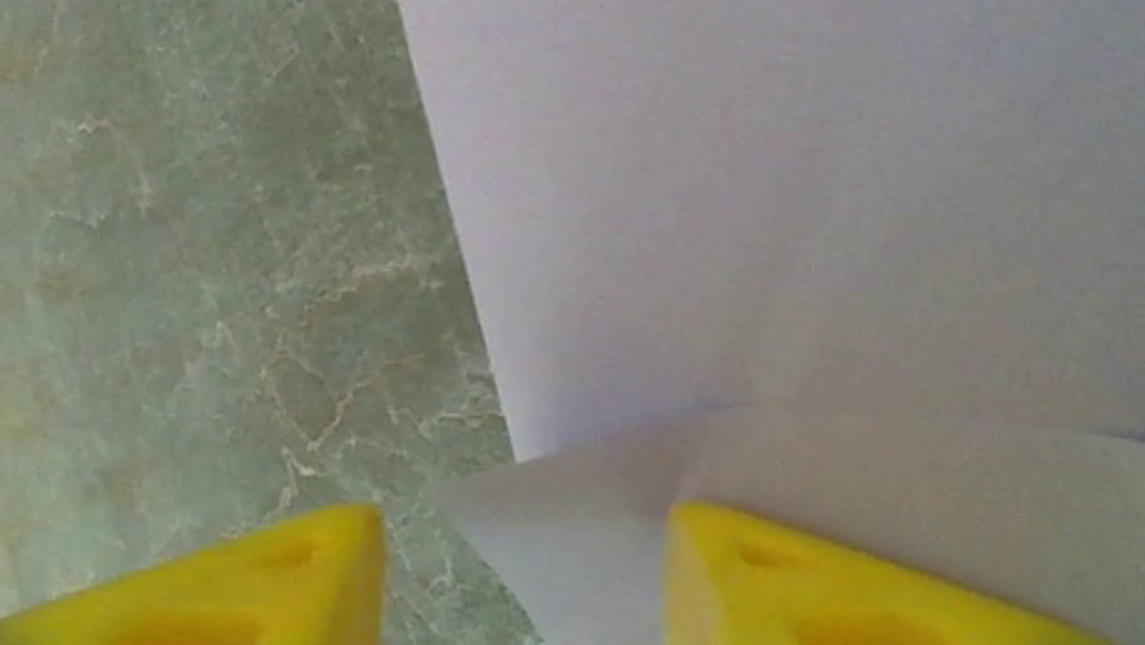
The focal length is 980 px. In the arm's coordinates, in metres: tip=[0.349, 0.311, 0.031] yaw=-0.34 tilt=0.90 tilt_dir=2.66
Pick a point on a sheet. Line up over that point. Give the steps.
Sheet: at (840, 43)
Where the gripper would land: (578, 522)
Offset right in the image ≈ 0.018 m
Offset up in the image ≈ 0.050 m
Image right, in the arm's axes = (cos(yaw), sin(yaw)) = (cos(-0.34), sin(-0.34)) = (0.943, -0.333)
Image up, in the arm's axes = (-sin(yaw), cos(yaw)) = (0.333, 0.943)
Move = offset right · image right + offset up · image up = 0.018 · (0.943, -0.333) + 0.050 · (0.333, 0.943) = (0.034, 0.041) m
New position = tip + move = (0.349, 0.311) + (0.034, 0.041) = (0.383, 0.352) m
Distance to move = √(0.034² + 0.041²) = 0.053 m
Lined up already (within 0.02 m)? 0.053 ≥ 0.02, so no
